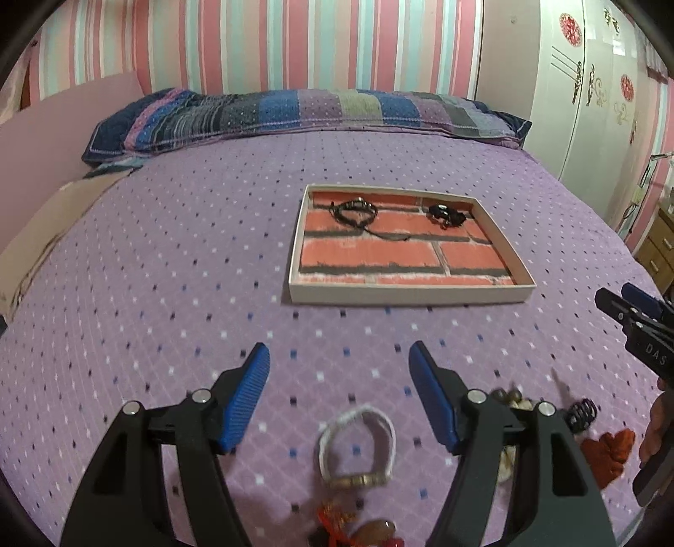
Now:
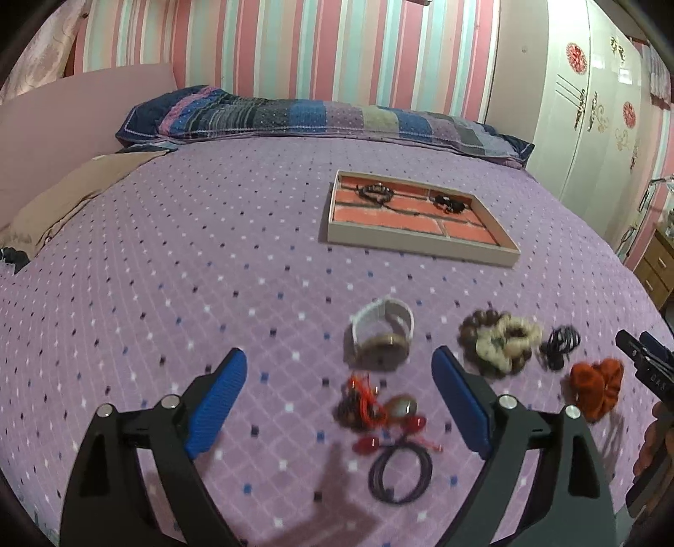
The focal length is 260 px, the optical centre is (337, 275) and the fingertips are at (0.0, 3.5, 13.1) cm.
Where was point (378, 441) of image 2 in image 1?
out of view
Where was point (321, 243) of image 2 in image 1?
[285, 306]
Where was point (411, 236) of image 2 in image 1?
[398, 289]
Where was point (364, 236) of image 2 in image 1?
[337, 296]
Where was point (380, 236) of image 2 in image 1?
[358, 293]
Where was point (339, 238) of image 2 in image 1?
[306, 299]
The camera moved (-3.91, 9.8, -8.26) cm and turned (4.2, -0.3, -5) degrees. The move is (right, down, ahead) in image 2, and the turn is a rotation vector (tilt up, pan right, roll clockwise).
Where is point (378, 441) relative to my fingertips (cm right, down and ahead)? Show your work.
Match in image 1: out of view, so can't triangulate
Estimated depth: about 16.3 cm
Right of the camera: about 3.1 cm
Down from the camera: about 12.3 cm
Offset = (right, down, depth) - fingertips = (3.1, 12.3, 16.3) - (0.0, 3.5, 13.1) = (3.1, 8.8, 3.2) cm
Would the fingertips close on that exact spot? no
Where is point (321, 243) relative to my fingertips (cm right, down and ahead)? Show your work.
Match in image 1: (285, 306)
Lens distortion: small
Without the rotation = (285, 306) rotated by (-4.2, 0.3, 5) degrees = (282, 321)
Disparity in y = 321 - 243 = 78 px
Pixels from centre = 321 - 275 = 46 px
Depth = (focal length * move down - pixels from centre * move ahead) / disparity = (260 * 9.8 - 46 * (-8.26)) / 78 = (2548 - (-379.96)) / 78 = 2927.96 / 78 = 37.5 cm
Right of the camera = (x - centre x) * depth / focal length = (321 - 337) * 37.5 / 260 = -2.3 cm
Down from the camera = (y - centre y) * depth / focal length = (243 - 275) * 37.5 / 260 = -4.6 cm
Offset = (right, down, depth) - fingertips = (-2.3, -4.6, 37.5) - (0.0, 3.5, 13.1) = (-2.3, -8.1, 24.4) cm
Would the fingertips close on that exact spot? no
